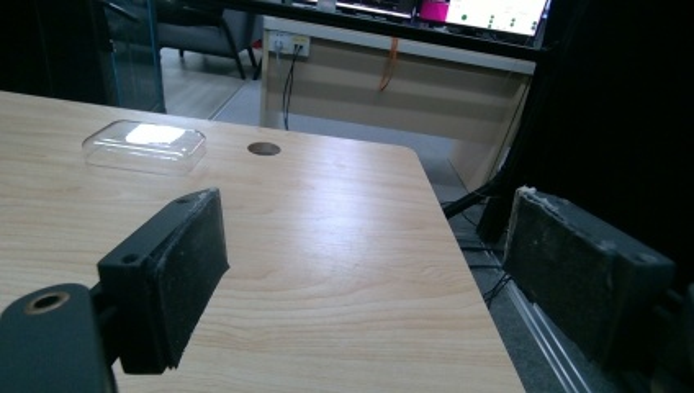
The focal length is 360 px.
what is distance of the point at [274, 212] to the camera
Measure in inches. Leave out the unit.
Answer:
15.2
Between the wooden cabinet near [385, 74] and the point at [503, 141], what's the distance? Measure in inches. Leave out the unit.
Answer:
20.9
How much more remote from the camera is the wooden cabinet near [385, 74] than the point at [259, 351]? Measure in inches. Leave out the unit.
Answer:
39.2
Taking the point at [126, 218] as the reference, how far behind it is the point at [210, 136] in depth? Measure in inches. Leave out the unit.
Answer:
7.6
Depth estimate for the point at [524, 140], please. Measure in inches. Leave out the unit.
Answer:
37.8
Could you figure out which of the point at [76, 218] and the point at [503, 141] is farther away?
Answer:
point at [503, 141]
In the actual world, the point at [274, 212] is how far from the point at [210, 136]? Measure in inches. Leave out the unit.
Answer:
8.8
Please give distance of the point at [76, 218] from the point at [259, 351]. Measure in inches. Leave out the unit.
Answer:
9.3
